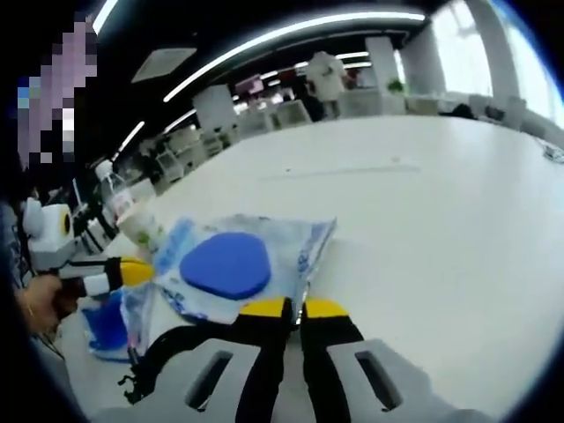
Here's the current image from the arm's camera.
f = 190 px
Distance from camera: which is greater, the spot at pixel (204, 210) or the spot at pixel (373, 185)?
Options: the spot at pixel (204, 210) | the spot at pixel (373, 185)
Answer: the spot at pixel (204, 210)
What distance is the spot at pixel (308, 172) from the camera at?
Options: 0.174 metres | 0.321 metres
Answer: 0.321 metres
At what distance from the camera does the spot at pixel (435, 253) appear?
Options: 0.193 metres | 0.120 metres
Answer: 0.120 metres
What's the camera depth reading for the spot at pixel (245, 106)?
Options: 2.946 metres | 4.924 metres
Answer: 2.946 metres
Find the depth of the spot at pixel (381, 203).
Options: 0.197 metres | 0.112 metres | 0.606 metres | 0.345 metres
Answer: 0.197 metres
